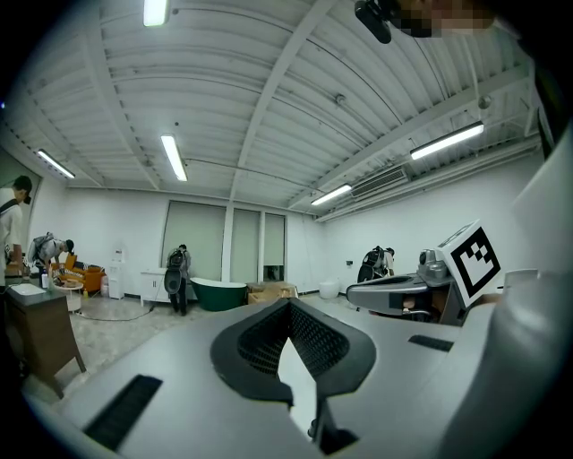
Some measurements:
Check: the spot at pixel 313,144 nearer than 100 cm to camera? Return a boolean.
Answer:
False
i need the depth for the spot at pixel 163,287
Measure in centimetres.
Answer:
206.8 cm.
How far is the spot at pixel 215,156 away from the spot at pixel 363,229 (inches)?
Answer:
147.7 in.
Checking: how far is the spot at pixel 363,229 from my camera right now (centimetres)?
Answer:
332.6 cm.
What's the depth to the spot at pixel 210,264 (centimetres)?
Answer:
310.5 cm.
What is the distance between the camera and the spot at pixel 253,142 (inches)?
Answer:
71.2 in.
